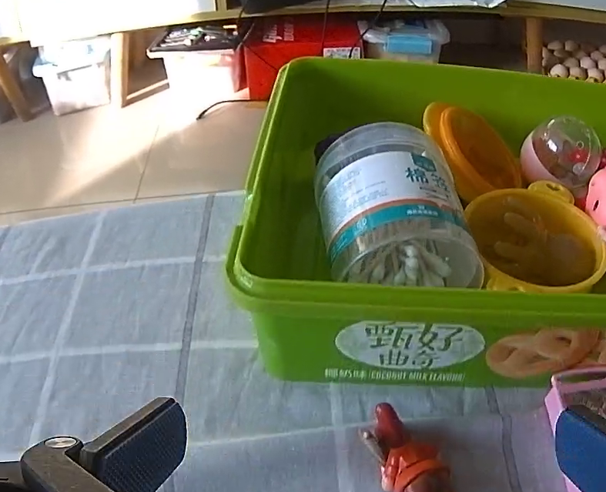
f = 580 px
(1) Find the distance between the green box at (498, 349) and the camera.
a) 22.8 centimetres b) 39.8 centimetres
Solution: a
(2) Of the spot at pixel (169, 328) and the spot at pixel (309, 330), is the latter farther from the camera?
a) No b) Yes
Solution: a
(3) Between the spot at pixel (549, 24) and the spot at pixel (527, 265), what's closest to the camera?
a) the spot at pixel (527, 265) b) the spot at pixel (549, 24)
Solution: a
(4) Which of these two is further from the camera: the spot at pixel (426, 309), the spot at pixel (182, 35)?
a) the spot at pixel (182, 35) b) the spot at pixel (426, 309)
Solution: a
